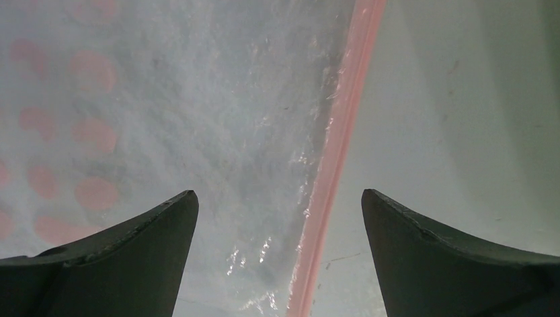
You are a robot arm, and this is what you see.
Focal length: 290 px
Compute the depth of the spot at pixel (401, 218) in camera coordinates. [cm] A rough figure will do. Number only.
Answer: 10
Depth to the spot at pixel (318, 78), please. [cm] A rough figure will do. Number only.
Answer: 17
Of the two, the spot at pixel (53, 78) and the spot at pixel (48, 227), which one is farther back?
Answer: spot at pixel (48, 227)
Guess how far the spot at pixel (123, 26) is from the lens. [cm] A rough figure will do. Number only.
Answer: 17
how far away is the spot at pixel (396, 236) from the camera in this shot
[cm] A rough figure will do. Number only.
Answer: 10
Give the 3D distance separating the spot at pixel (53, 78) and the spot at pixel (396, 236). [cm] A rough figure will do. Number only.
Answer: 22
